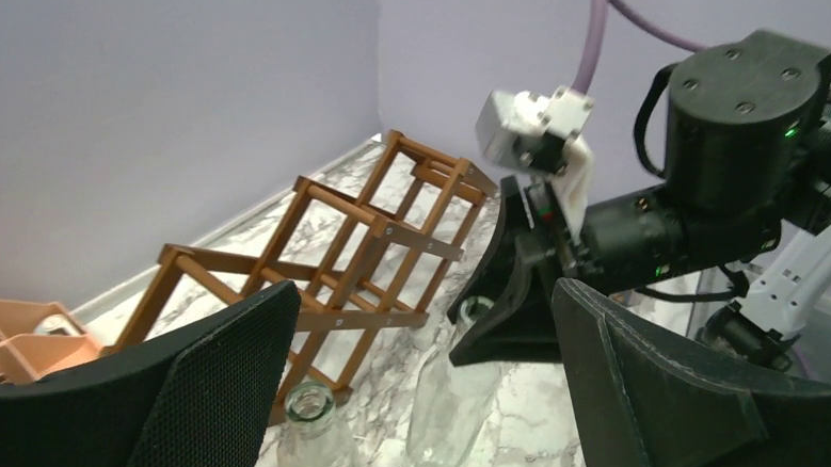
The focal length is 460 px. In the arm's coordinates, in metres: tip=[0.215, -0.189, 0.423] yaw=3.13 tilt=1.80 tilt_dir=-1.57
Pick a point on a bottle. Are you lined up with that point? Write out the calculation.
Bottle: at (315, 447)
Spot straight below the gripper: below the image
Offset right in the image ≈ -0.059 m
Offset up in the image ≈ 0.040 m
Image right, in the arm's axes = (cos(yaw), sin(yaw)) = (cos(3.13), sin(3.13)) = (-1.000, 0.012)
Image up, in the arm's axes = (-sin(yaw), cos(yaw)) = (-0.012, -1.000)
Move = offset right * image right + offset up * image up = -0.059 * (-1.000, 0.012) + 0.040 * (-0.012, -1.000) = (0.059, -0.041) m
Target = tip + move = (0.215, -0.189) + (0.059, -0.041) = (0.274, -0.230) m
Distance to move = sqrt(0.059^2 + (-0.041)^2) = 0.072 m
Lined up (within 0.02 m)? 0.072 >= 0.02, so no
